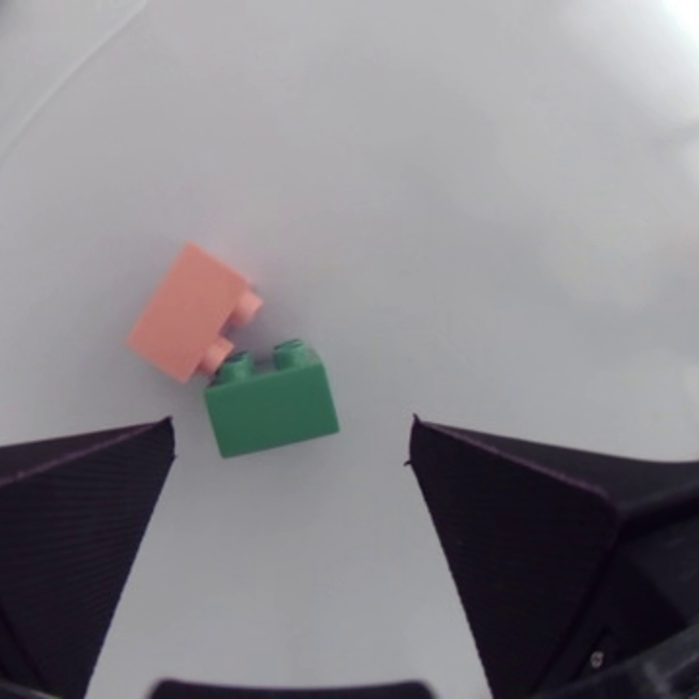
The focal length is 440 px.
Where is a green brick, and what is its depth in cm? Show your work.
Pixel: (266, 400)
Endpoints: (208, 412), (327, 383)
Size in pixels = sqrt((327 - 208)^2 + (412 - 383)^2) = 122 px
Actual size: about 3.1 cm
Distance = focal length * actual size / size in pixels = 440 * 3.1 / 122 = 11.2 cm
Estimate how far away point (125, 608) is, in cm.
14.2
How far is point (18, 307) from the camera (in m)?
0.136
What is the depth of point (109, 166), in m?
0.135
